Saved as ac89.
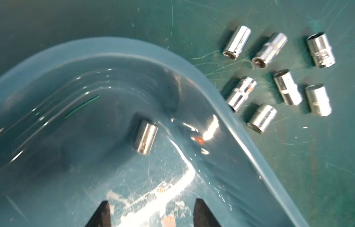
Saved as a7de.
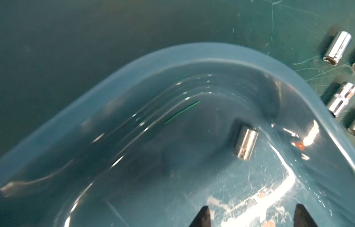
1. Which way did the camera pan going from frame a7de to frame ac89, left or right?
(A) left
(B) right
B
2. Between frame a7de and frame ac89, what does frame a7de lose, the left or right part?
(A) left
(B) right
B
